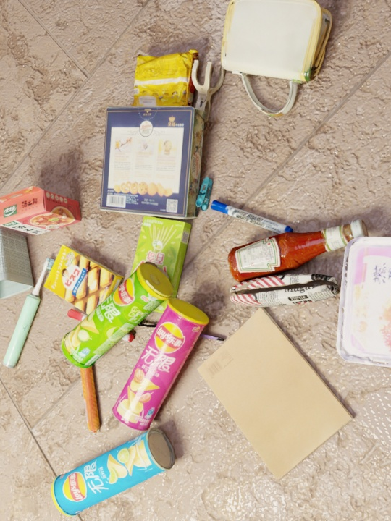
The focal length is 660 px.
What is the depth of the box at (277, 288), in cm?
98.3
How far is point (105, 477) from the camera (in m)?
1.050
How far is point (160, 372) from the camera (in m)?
1.023
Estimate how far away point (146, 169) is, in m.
1.109
